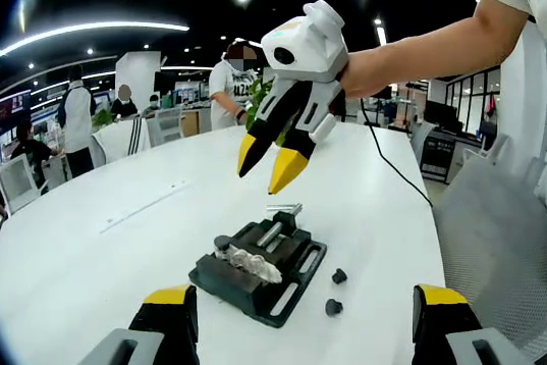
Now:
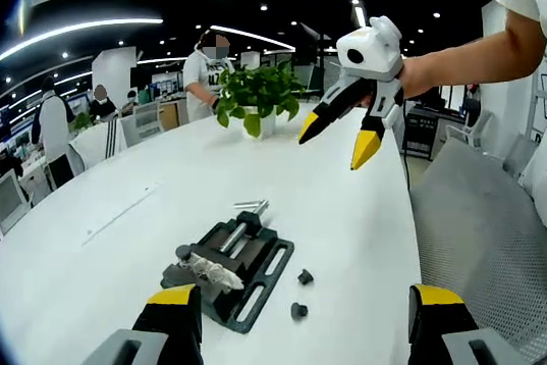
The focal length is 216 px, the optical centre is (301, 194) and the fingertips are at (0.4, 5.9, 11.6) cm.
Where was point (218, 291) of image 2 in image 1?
[256, 282]
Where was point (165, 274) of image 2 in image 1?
[199, 263]
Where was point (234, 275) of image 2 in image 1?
[274, 268]
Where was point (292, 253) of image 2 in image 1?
[325, 254]
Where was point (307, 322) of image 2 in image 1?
[341, 319]
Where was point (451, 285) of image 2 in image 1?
[471, 288]
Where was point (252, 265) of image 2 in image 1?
[287, 262]
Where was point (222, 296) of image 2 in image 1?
[260, 288]
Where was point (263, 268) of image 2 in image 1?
[297, 266]
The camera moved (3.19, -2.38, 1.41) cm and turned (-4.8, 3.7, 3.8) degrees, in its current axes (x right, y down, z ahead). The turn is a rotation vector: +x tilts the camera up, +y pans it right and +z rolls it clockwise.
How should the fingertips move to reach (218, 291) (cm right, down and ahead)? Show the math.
Same point in image 1: (256, 282)
Lens distortion: too large to triangulate
Depth by eye ≈ 18.6 cm
Right of the camera ≈ -8.2 cm
Down from the camera ≈ 9.5 cm
From the fingertips = (right, down, depth) − fingertips = (-8.2, 9.5, 18.6) − (0.4, 5.9, 11.6) = (-8.6, 3.6, 7.0) cm
Is that point where the fingertips would close? no
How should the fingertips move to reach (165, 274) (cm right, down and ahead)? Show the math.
Same point in image 1: (199, 263)
Lens distortion: too large to triangulate
Depth by eye ≈ 19.5 cm
Right of the camera ≈ -15.3 cm
Down from the camera ≈ 9.0 cm
From the fingertips = (right, down, depth) − fingertips = (-15.3, 9.0, 19.5) − (0.4, 5.9, 11.6) = (-15.7, 3.1, 7.9) cm
Is that point where the fingertips would close? no
